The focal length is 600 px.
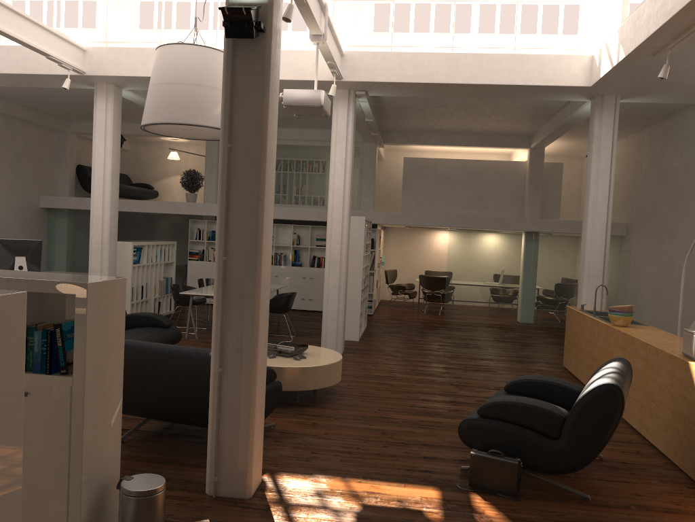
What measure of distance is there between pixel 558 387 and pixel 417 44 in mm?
7371

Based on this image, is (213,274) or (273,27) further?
(213,274)

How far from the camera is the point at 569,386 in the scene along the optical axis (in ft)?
21.6

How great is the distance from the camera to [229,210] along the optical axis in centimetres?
509

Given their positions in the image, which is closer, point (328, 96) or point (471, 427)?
point (471, 427)

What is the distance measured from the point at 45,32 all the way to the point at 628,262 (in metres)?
14.2

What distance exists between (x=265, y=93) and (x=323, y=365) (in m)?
4.09

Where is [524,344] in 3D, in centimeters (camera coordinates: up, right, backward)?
(-191, 405, -1379)

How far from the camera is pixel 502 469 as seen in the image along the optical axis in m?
5.53

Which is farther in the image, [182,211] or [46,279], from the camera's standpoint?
[182,211]

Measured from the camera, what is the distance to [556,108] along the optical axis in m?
13.4

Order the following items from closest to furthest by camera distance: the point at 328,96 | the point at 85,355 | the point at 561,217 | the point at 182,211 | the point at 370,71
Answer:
the point at 85,355
the point at 370,71
the point at 328,96
the point at 182,211
the point at 561,217

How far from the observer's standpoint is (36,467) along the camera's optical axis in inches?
161

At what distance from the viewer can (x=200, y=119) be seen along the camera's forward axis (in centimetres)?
797

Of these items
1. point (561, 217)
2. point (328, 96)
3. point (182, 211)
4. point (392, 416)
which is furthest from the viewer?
point (561, 217)

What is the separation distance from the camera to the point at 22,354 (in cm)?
337

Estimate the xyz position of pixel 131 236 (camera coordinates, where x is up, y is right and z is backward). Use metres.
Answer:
(0.93, -8.15, -22.69)

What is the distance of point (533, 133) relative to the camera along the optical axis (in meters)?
16.6

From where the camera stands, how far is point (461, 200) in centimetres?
1790

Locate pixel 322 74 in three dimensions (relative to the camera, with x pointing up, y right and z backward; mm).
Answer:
(3271, -435, -10567)

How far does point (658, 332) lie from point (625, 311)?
0.52 meters

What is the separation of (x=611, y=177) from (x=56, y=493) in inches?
392

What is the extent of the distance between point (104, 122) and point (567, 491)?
10.4m
